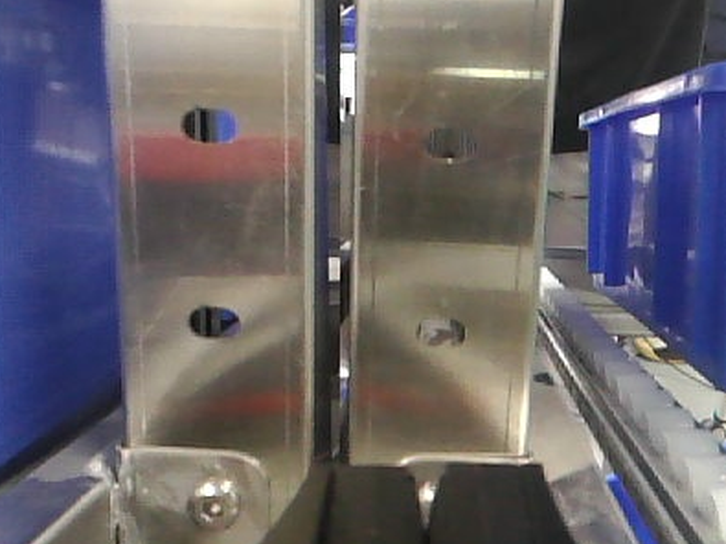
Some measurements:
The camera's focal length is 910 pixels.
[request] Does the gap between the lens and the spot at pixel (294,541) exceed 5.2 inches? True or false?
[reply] false
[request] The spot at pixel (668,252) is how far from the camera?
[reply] I'd say 55.8 centimetres.
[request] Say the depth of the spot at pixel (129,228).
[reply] Estimated at 22.9 centimetres.
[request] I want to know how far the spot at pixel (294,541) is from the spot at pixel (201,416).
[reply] The distance is about 15.9 centimetres.
